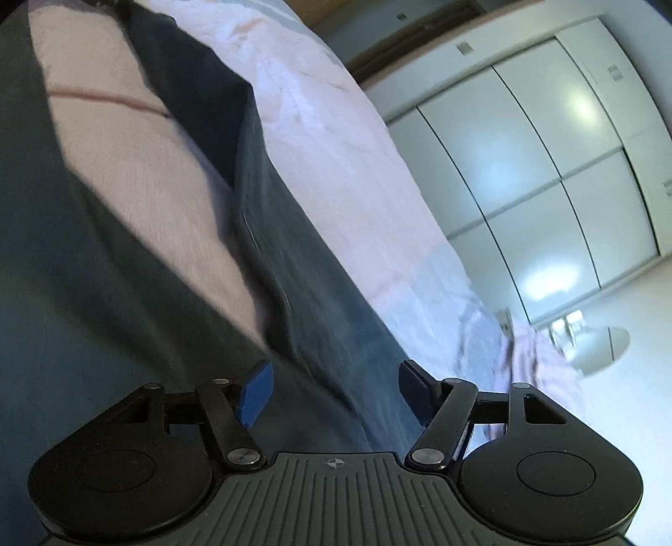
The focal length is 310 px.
Order the point at 169,502 and the point at 592,239 by distance to the camera: which is closest? Return JSON.
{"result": "point at 169,502"}
Can you tell if the point at 335,221 is closer to the camera than the point at 581,259? Return JSON.
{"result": true}
Estimate the distance between the camera and the point at 526,237. Report lengths in meters. Return JSON.
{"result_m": 1.56}
